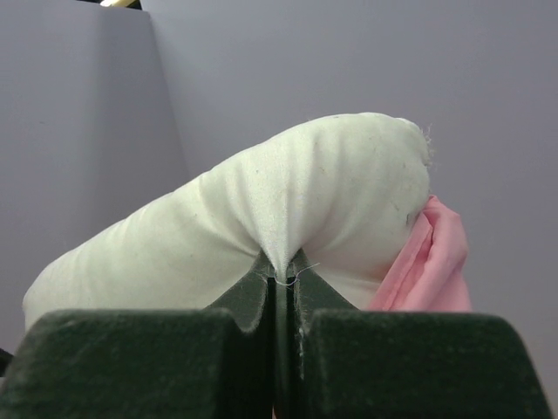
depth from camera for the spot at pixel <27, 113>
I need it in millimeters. 603
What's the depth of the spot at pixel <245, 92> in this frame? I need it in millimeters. 697
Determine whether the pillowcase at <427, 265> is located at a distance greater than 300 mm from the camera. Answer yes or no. no
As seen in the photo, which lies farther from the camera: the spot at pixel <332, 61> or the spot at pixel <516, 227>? spot at pixel <332, 61>
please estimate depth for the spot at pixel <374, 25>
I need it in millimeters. 527
